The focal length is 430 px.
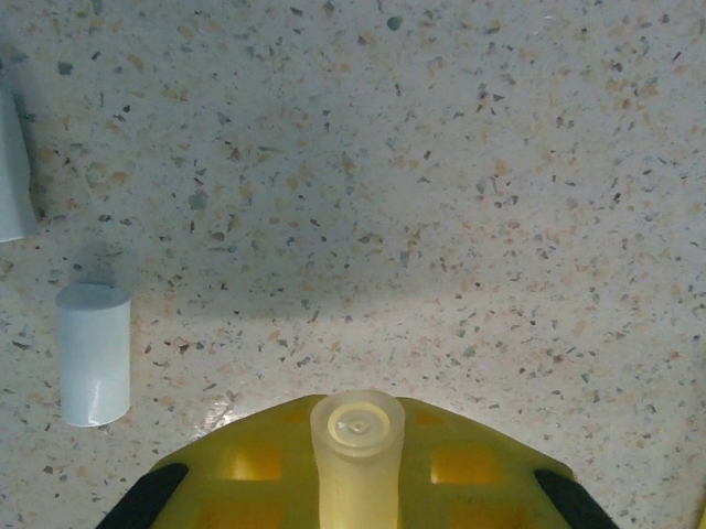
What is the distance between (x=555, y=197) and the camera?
11.7 centimetres

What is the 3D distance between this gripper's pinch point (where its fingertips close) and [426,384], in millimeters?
39

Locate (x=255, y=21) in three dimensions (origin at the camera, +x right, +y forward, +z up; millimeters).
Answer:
(-22, 96, 55)

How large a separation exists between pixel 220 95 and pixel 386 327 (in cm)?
7.3

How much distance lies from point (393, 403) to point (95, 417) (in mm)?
72

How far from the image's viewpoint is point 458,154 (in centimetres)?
11.0

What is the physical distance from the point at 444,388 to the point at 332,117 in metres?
0.083

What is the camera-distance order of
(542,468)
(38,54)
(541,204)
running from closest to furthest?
(542,468) < (38,54) < (541,204)

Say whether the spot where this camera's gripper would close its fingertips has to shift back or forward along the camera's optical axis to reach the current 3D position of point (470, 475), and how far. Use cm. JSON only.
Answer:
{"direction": "back", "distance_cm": 3.0}

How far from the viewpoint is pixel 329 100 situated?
0.103 metres

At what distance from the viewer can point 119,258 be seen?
0.105 meters

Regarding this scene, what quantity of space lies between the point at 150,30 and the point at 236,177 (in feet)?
0.119

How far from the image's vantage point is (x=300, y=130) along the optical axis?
0.103 m

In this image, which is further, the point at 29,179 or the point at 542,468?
the point at 29,179

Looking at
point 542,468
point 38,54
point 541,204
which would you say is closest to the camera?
point 542,468

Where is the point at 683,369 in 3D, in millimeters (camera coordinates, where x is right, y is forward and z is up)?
(108, 139, -35)

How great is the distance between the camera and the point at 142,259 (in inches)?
4.18

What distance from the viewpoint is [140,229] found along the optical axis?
0.342 feet

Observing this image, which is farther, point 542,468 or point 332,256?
point 332,256

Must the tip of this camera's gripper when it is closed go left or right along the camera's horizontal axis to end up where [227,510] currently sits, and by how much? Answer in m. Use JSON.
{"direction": "left", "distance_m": 0.017}

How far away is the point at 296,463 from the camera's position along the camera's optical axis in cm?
6.8

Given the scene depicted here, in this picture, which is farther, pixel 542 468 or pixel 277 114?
pixel 277 114

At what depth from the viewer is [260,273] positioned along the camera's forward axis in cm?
11.1

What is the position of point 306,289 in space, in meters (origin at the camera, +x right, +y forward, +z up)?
(-0.012, 0.114, -0.007)

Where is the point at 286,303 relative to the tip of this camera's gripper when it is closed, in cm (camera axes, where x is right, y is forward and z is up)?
(-1.9, 2.1, 2.4)

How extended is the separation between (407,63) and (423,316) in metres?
0.066
